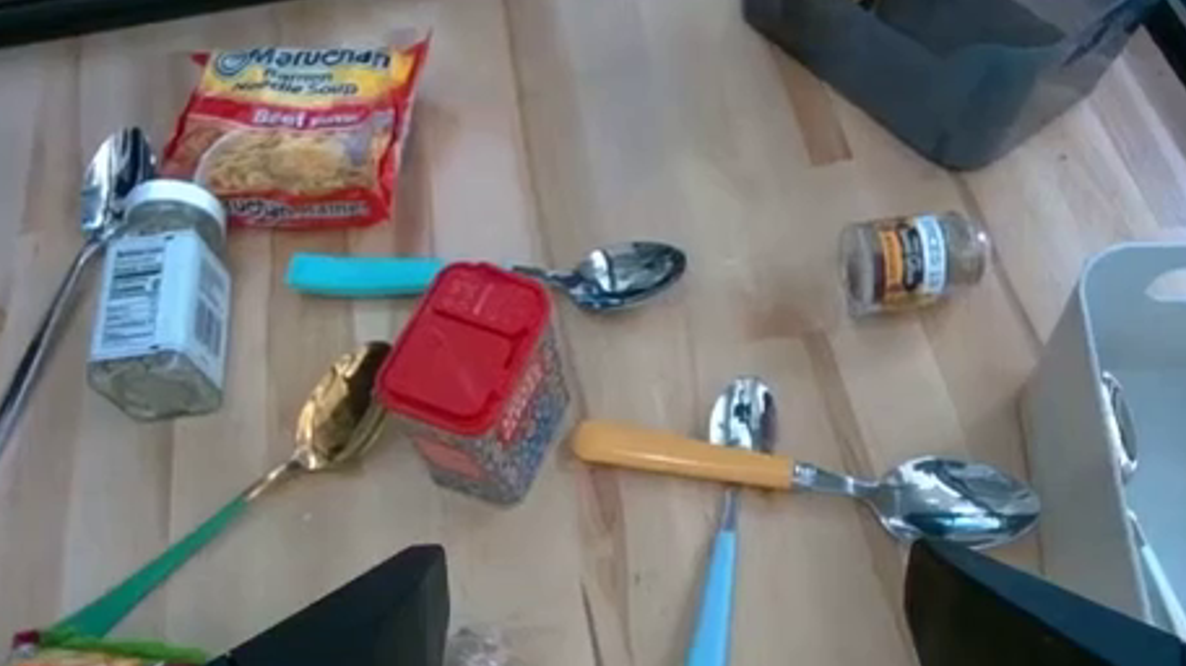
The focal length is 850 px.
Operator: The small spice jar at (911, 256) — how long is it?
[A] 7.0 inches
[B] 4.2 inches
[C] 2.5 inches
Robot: C
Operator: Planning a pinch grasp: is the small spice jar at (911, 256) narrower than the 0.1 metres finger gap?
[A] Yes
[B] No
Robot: A
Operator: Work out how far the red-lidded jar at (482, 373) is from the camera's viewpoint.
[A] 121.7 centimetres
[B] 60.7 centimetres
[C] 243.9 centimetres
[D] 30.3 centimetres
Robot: D
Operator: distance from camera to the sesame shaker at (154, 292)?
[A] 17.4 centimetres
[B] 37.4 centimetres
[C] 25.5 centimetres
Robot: B
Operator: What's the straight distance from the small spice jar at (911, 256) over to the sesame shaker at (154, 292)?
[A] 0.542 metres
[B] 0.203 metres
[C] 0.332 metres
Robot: C
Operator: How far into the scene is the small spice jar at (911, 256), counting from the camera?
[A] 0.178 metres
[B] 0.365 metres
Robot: B
